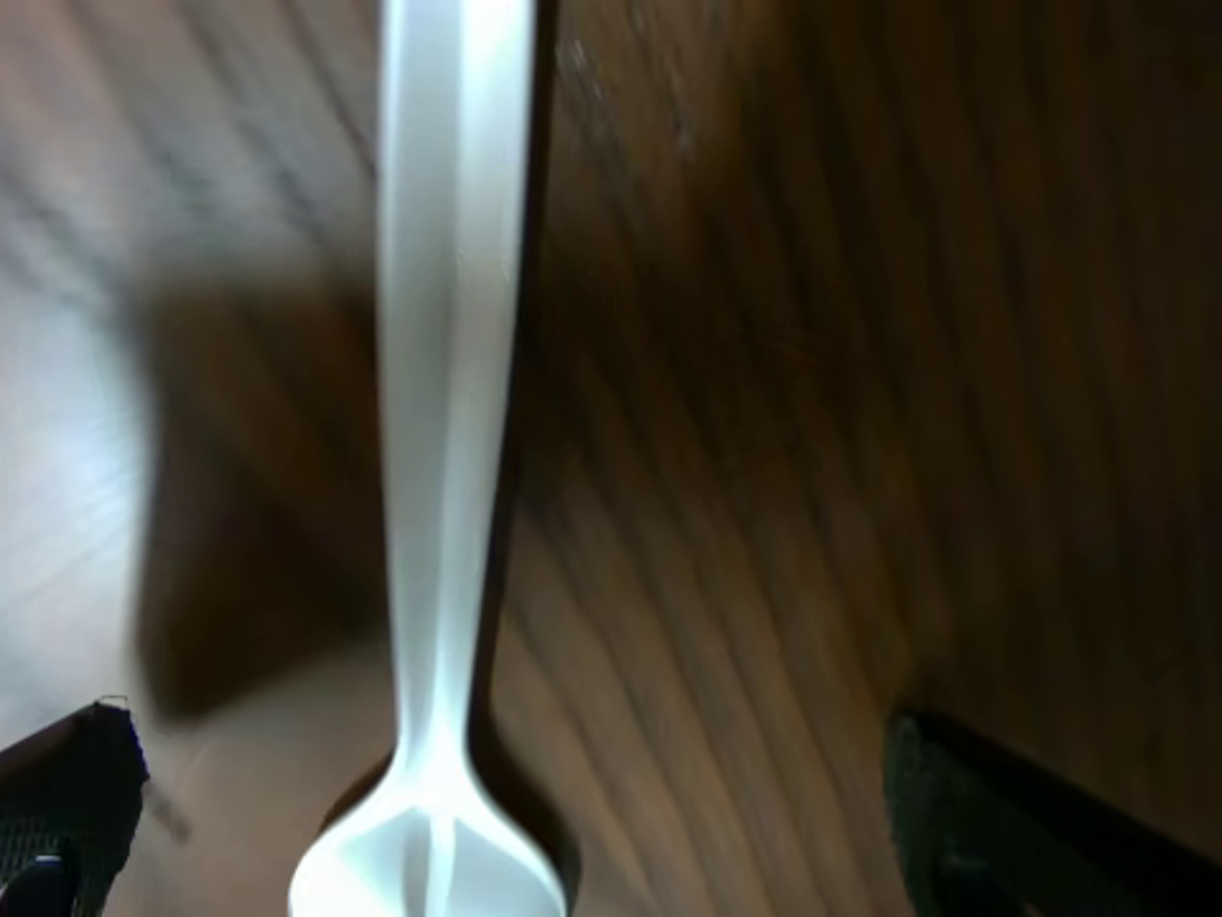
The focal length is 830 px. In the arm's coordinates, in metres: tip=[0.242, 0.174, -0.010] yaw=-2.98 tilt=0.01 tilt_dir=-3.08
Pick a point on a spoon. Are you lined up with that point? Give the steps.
Spoon: at (426, 854)
Spot straight below the gripper: (494, 726)
Offset right in the picture: about -0.008 m
Offset up in the picture: about -0.021 m
Picture right, in the arm's axes = (cos(yaw), sin(yaw)) = (cos(-2.98), sin(-2.98)) = (-0.987, -0.161)
Picture up, in the arm's axes = (-sin(yaw), cos(yaw)) = (0.161, -0.987)
Move = offset right * picture right + offset up * picture up = -0.008 * (-0.987, -0.161) + (-0.021) * (0.161, -0.987) = (0.005, 0.022) m
Goal = tip + move = (0.242, 0.174) + (0.005, 0.022) = (0.247, 0.196) m
Length of the move = sqrt(0.005^2 + 0.022^2) = 0.023 m
Lined up (within 0.02 m)? 0.023 >= 0.02, so no
